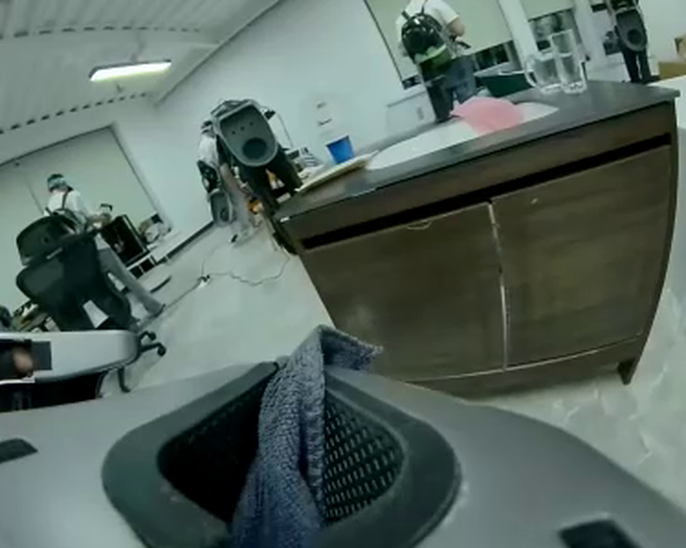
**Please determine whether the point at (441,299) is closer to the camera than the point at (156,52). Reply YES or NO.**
YES.

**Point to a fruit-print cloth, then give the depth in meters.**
There isn't a fruit-print cloth in this view.

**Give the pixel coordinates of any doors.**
(532,261)

